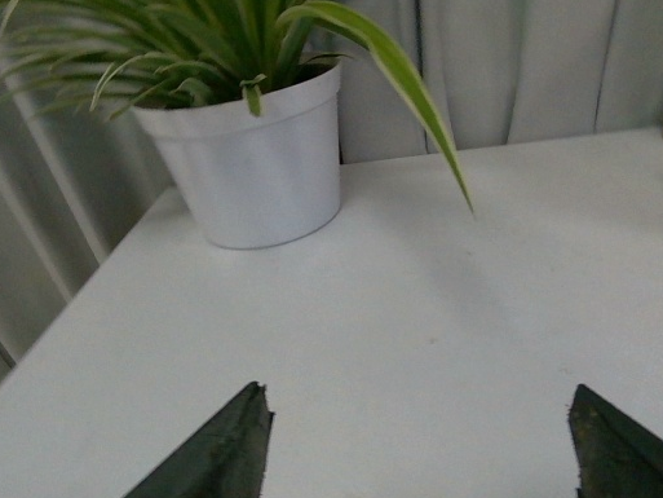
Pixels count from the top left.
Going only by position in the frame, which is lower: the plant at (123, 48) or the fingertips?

the fingertips

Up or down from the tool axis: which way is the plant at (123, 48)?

up

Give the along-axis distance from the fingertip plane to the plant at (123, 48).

36.1 cm

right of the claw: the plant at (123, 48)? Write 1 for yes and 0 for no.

0

